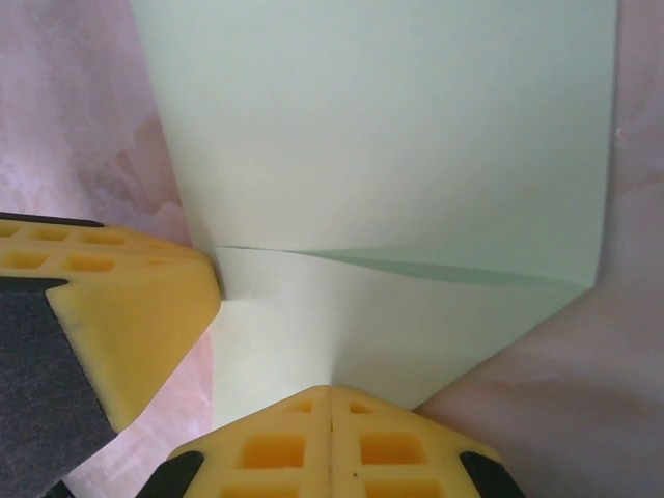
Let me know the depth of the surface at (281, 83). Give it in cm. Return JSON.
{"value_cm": 8}
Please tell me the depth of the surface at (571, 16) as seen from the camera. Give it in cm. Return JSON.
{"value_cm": 5}
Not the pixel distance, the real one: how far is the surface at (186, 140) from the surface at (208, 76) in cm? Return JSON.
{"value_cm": 2}
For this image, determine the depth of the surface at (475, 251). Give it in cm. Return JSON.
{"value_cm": 6}
